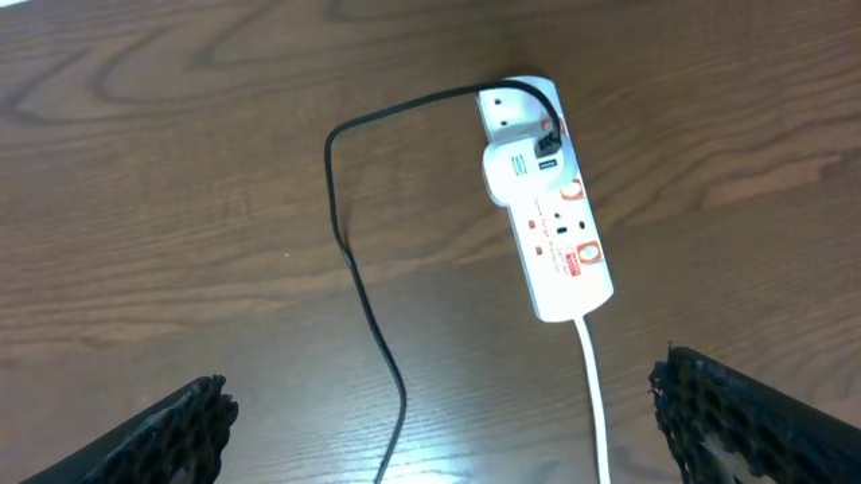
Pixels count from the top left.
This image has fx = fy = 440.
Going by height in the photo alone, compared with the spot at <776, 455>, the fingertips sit higher.
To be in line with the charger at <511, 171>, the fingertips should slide 63mm to the right.
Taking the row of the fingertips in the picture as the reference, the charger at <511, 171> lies above it.
